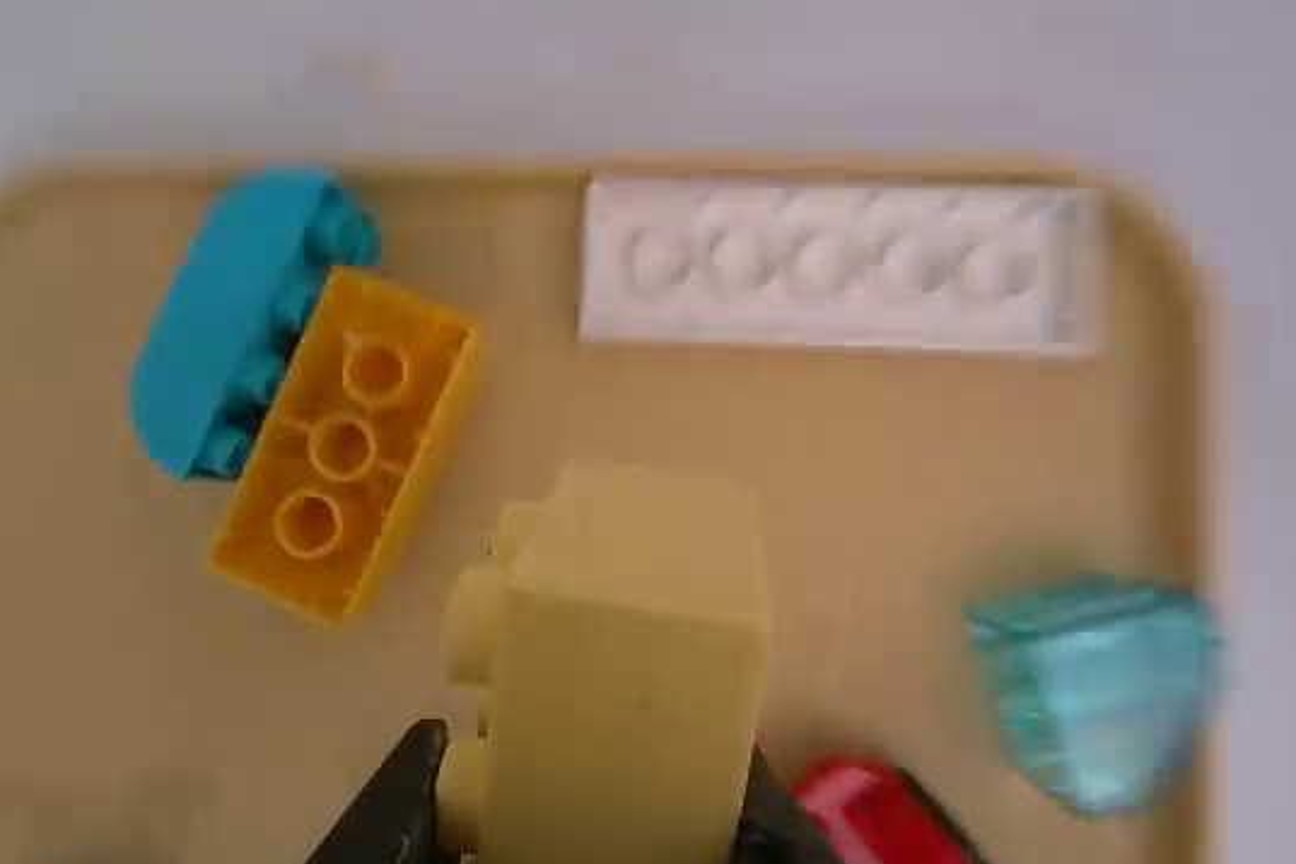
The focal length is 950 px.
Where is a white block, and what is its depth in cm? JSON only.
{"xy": [836, 269], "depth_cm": 17.7}
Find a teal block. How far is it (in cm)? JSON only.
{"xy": [1099, 693], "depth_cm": 15.4}
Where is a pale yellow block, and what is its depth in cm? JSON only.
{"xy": [621, 771], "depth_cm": 7.4}
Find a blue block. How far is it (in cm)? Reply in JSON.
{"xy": [216, 339], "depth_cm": 17.2}
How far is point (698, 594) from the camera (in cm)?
7.5
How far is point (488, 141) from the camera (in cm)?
19.8
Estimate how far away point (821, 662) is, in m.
0.189
